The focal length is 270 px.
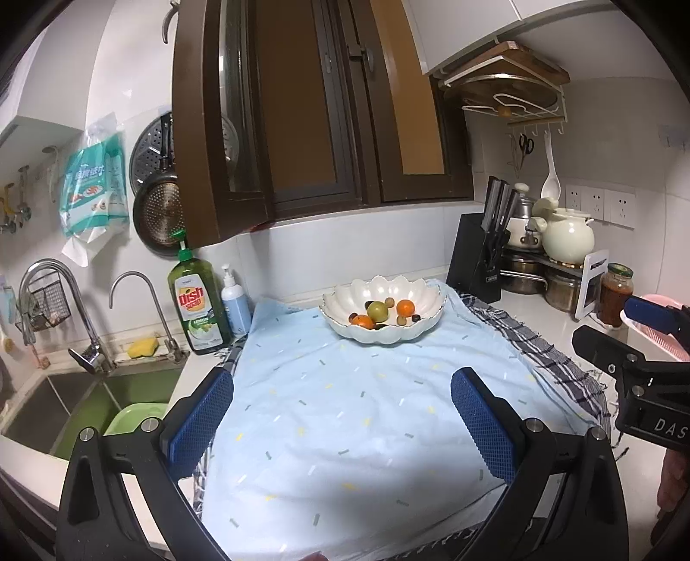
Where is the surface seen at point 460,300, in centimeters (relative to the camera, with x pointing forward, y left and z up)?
(64.0, -30.8, -1.8)

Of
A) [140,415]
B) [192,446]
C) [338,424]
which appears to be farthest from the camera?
[140,415]

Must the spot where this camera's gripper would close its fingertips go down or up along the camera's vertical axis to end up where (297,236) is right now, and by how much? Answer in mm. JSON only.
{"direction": "up", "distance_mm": 176}

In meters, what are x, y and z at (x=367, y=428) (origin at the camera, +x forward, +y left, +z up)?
(0.329, -0.035, -0.185)

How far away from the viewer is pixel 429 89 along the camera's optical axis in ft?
2.122

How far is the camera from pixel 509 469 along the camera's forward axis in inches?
2.21

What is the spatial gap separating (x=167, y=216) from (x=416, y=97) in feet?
2.611

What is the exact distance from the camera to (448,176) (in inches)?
29.45

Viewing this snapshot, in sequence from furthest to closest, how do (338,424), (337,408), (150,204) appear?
(150,204), (337,408), (338,424)

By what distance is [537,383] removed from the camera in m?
0.325

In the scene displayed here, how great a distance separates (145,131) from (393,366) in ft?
2.619

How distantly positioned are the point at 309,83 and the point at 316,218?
459 mm

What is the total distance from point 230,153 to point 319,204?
0.319 meters

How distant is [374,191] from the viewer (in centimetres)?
71.5

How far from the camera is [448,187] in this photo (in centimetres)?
76.1

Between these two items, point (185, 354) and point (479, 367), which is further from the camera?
point (185, 354)

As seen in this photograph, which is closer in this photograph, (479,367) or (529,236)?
(479,367)

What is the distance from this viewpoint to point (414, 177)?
726 millimetres

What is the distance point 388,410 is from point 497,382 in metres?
0.186

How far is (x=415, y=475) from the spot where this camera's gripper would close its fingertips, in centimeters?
22.5

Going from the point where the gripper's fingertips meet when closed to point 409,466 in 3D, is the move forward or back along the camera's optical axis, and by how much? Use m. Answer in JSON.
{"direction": "forward", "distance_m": 0.128}

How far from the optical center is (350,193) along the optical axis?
77.8cm

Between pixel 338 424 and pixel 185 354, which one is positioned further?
pixel 185 354

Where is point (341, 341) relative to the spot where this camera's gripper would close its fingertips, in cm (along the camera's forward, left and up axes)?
(41.9, 0.0, -6.5)

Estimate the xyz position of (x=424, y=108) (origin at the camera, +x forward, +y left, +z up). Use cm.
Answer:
(66.8, -26.4, 59.2)

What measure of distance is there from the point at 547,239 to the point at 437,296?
329 mm

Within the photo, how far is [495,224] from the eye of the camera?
54.1 centimetres
